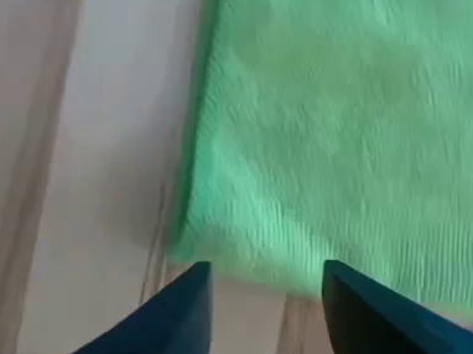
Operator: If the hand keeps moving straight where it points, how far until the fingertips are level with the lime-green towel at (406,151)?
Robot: 5.6 cm in the pointing direction.
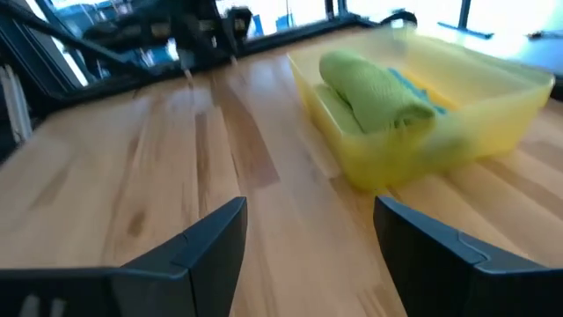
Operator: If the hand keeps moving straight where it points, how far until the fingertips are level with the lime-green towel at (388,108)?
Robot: 13.9 cm in the pointing direction.
